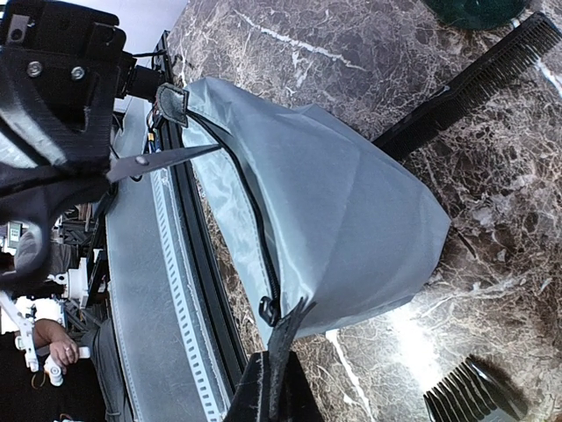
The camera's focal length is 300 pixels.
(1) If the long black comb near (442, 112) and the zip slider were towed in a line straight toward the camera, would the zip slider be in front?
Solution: Yes
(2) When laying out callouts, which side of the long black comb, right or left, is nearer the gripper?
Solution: Left
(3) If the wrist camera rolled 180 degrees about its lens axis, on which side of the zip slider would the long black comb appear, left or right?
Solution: Left
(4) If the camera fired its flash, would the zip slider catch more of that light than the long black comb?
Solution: Yes
